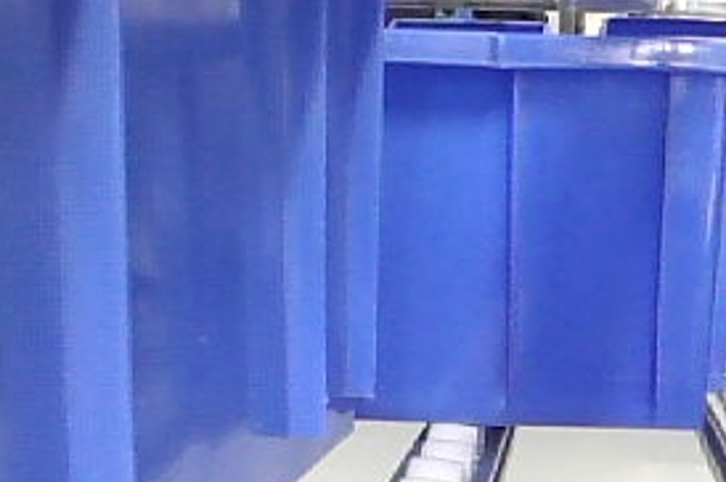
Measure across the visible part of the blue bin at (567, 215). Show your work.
True span ≈ 17.1 cm
Endpoints: (556, 422), (578, 39)
Span in the image = √((578 − 556)² + (422 − 39)²) = 384 px
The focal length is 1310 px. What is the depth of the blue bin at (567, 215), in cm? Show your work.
Depth = focal length × true span ÷ span in the image = 1310 × 17.1 ÷ 384 = 58.3 cm
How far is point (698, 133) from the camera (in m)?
0.572
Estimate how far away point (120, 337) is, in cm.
23.0
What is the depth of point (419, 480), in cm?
51.3
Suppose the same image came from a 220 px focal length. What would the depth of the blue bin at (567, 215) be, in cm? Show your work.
Depth = focal length × true span ÷ span in the image = 220 × 17.1 ÷ 384 = 9.8 cm
